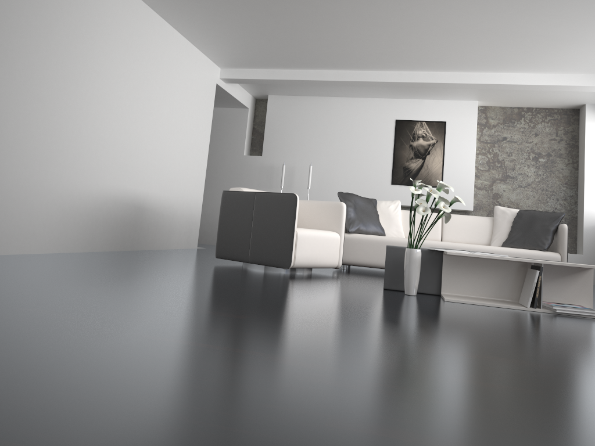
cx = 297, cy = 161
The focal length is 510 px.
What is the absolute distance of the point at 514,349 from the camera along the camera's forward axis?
1.91 meters

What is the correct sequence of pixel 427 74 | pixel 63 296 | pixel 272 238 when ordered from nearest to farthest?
pixel 63 296
pixel 272 238
pixel 427 74

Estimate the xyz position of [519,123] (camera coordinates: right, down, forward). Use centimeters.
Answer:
(334, -57, 768)

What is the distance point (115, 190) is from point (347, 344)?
3.71m

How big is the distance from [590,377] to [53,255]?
3.66 m

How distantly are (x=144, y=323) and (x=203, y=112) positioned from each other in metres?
5.13

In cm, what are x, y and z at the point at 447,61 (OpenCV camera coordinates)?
(178, -119, 608)

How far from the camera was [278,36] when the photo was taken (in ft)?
18.9

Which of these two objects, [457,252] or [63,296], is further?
[457,252]

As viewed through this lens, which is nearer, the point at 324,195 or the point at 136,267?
the point at 136,267

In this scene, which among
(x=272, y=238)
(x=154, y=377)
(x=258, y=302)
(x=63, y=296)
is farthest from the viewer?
(x=272, y=238)

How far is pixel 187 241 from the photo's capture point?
21.3ft

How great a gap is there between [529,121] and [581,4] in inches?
137

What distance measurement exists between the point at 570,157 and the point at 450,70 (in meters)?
2.57

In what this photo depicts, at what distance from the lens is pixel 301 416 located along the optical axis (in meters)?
1.03

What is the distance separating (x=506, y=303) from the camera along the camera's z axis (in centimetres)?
335

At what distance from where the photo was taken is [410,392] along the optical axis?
125 centimetres

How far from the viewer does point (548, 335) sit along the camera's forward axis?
2.32 metres

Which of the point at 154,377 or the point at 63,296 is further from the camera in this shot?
the point at 63,296

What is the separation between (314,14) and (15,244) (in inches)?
131

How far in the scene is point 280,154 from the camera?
8175 millimetres

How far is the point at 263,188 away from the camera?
8151 mm

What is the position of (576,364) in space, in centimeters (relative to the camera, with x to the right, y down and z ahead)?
(95, 69, 174)
